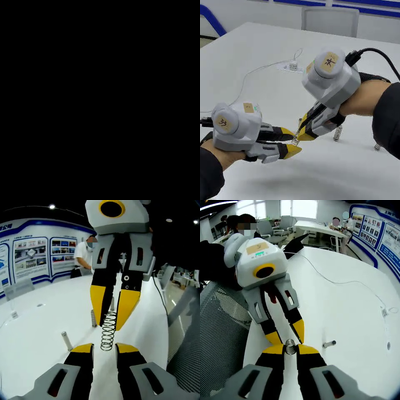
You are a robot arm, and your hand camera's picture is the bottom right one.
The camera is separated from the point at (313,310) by 0.281 metres.
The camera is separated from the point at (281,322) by 0.247 metres.
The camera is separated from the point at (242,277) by 0.084 metres.
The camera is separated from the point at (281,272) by 0.118 metres.
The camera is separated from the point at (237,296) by 0.221 metres.
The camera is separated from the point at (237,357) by 0.177 metres.
